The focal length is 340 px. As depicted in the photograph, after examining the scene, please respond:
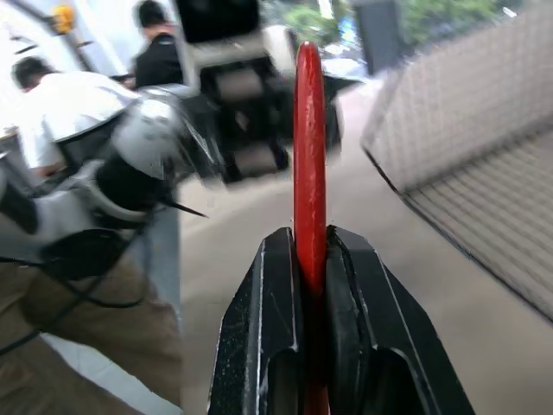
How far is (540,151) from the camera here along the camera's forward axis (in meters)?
0.31

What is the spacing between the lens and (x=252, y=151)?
6.63 inches

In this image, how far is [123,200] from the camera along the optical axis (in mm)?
293

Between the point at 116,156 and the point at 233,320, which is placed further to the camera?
the point at 116,156

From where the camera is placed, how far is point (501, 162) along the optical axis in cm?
32.1

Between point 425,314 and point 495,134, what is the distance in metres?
0.34

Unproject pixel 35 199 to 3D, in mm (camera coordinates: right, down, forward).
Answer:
(-204, -7, 294)

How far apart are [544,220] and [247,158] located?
235 mm

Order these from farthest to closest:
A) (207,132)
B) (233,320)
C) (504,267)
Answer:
(504,267)
(207,132)
(233,320)

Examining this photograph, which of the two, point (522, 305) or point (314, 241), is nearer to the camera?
point (314, 241)

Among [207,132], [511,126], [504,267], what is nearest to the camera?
[207,132]

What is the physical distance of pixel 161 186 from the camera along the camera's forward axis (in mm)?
296

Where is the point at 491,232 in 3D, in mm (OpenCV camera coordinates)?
(171, 19, 261)

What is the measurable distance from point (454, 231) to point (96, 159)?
0.31 m

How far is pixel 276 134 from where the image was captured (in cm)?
16.7

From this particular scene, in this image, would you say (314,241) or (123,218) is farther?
(123,218)

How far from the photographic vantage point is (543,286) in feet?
0.70

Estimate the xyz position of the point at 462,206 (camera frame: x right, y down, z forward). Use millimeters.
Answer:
(167, -1, 295)

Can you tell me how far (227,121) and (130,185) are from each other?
15.9 cm

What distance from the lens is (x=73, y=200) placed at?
0.30m

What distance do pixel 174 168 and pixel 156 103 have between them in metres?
0.06

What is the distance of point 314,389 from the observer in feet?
0.23

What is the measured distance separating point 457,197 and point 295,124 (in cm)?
27.4
